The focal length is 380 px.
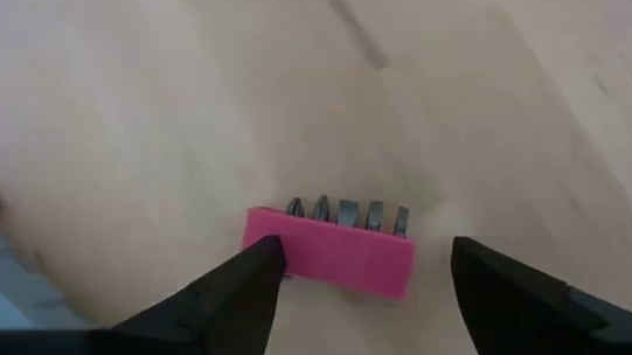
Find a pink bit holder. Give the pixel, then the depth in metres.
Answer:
(330, 251), 0.106 metres

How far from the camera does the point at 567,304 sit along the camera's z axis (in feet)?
0.21

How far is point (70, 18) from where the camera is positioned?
0.14 m

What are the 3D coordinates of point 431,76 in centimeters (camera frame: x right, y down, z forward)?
(3.6, -3.1, 11.6)

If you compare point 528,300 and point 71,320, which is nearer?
point 528,300

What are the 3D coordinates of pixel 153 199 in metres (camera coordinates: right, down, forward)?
(-0.054, 0.007, 0.128)

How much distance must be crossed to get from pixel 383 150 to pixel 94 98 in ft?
0.33

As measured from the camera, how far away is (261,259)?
0.09 m

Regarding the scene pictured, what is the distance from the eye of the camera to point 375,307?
0.11 meters

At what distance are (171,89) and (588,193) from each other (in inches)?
5.28

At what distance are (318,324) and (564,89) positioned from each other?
102mm

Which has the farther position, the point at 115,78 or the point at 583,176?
the point at 115,78

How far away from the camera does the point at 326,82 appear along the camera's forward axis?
0.399 ft

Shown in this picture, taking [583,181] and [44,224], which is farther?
[44,224]

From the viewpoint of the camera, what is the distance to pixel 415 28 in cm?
11.8

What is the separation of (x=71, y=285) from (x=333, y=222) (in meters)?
0.09

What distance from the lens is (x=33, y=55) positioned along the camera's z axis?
14.0cm

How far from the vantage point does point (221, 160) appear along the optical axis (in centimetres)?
12.5
